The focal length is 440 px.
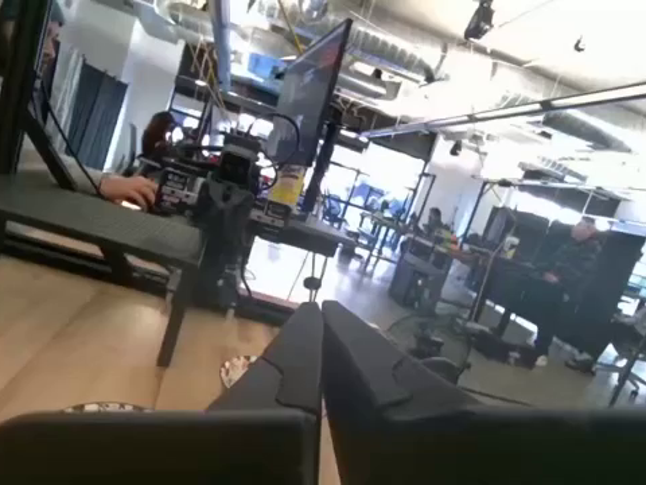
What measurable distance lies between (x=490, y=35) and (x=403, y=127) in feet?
3.829

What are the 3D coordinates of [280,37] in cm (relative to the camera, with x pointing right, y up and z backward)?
(-42.8, 202.2, -431.6)

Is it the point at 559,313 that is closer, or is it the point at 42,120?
the point at 42,120

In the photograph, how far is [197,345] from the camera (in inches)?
23.48

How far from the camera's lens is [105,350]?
496 millimetres

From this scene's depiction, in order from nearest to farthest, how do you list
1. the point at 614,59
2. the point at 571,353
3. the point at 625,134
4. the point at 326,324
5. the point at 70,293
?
the point at 326,324 < the point at 70,293 < the point at 614,59 < the point at 571,353 < the point at 625,134

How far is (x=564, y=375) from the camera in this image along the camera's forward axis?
12.740ft

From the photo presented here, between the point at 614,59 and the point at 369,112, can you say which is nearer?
the point at 614,59

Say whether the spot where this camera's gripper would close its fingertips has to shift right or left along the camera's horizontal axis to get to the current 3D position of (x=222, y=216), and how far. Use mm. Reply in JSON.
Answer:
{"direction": "left", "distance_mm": 124}

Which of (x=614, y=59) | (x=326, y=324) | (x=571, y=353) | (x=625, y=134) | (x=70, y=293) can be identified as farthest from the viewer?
(x=625, y=134)

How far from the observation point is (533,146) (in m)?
4.614

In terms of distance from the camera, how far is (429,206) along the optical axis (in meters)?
4.544

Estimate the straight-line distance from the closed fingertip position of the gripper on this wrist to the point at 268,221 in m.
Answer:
0.510

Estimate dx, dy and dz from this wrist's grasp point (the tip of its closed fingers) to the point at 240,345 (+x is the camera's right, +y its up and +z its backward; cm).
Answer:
(-12.4, -13.5, -53.8)

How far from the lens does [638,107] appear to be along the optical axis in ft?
13.672

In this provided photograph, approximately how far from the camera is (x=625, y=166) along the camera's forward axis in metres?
4.447

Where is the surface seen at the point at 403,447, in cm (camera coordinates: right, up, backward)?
(1.0, -2.6, -5.6)

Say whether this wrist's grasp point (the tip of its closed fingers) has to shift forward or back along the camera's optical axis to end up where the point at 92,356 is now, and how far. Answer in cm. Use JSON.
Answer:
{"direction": "forward", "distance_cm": 36.7}

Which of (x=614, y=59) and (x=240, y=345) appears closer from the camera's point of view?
(x=240, y=345)

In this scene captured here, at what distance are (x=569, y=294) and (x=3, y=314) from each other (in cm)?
430.7

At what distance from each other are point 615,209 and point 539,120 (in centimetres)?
110.1

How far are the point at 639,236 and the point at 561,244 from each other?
659 mm

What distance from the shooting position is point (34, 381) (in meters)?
0.397

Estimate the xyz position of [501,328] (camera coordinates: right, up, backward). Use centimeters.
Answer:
(148.4, -72.0, -384.6)

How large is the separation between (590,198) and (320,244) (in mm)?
4128

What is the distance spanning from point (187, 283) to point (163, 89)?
440.9cm

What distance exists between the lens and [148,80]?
430.4cm
